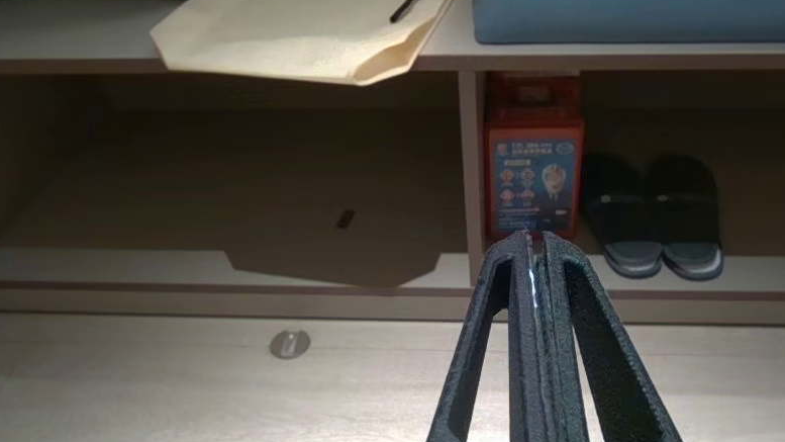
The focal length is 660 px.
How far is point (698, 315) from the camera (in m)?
0.97
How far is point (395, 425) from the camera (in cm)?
87.6
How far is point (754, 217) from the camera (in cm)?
103.7
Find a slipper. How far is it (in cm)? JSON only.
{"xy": [616, 201], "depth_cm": 101.7}
